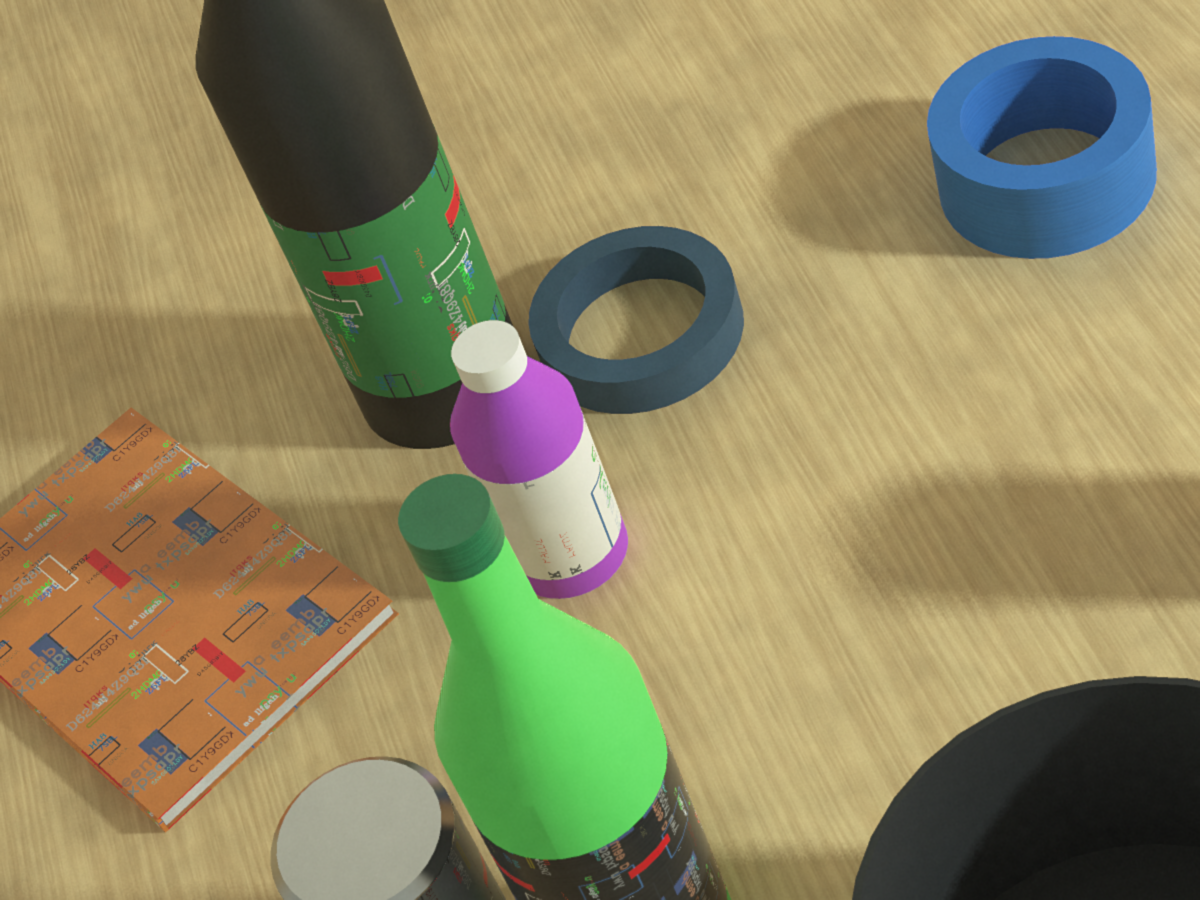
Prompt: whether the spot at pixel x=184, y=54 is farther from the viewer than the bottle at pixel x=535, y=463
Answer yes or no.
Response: yes

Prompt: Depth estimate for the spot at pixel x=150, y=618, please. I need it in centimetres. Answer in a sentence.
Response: It's about 111.8 cm away.

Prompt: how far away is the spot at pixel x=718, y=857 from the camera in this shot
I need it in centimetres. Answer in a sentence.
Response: That's 97.2 cm.

